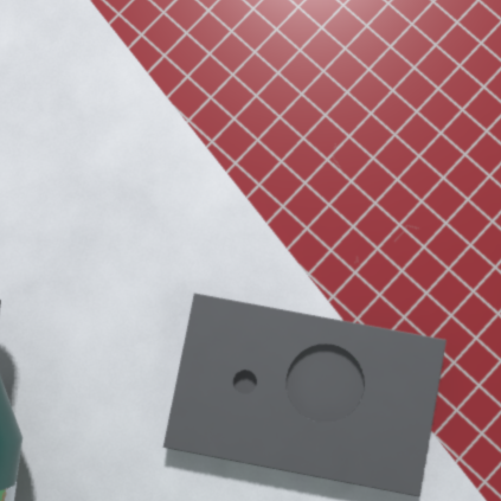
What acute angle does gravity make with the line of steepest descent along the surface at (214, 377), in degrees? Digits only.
90
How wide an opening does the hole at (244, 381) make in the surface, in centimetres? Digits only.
1.0
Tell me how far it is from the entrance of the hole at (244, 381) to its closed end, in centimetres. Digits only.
0.4
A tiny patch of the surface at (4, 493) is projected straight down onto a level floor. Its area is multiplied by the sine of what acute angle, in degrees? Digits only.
5
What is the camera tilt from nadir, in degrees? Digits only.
11
